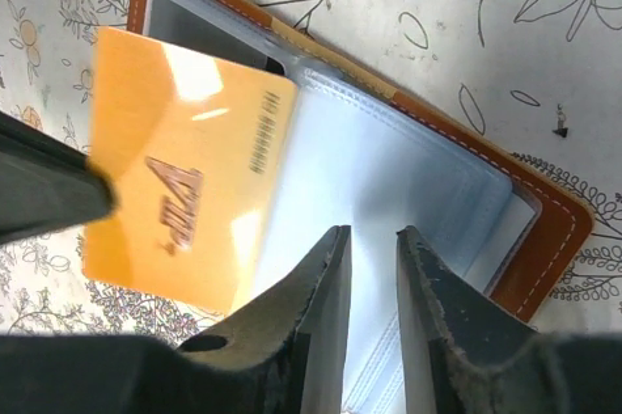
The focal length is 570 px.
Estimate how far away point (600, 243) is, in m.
0.130
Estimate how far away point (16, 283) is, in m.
0.317
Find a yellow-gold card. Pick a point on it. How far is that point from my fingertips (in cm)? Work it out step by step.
Where the fingertips would meet: pixel (372, 238), depth ≈ 14.9 cm
Yellow-gold card: pixel (191, 110), depth ≈ 15.2 cm
Ahead = object depth - fingertip depth = 15.2 - 14.9 = 0.3 cm
Right of the fingertips ≈ -4.9 cm
Down from the fingertips ≈ -3.4 cm
Distance = sqrt(ahead^2 + right^2 + down^2) = sqrt(0.3^2 + (-4.9)^2 + (-3.4)^2) = 6.0 cm
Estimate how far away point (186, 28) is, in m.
0.167
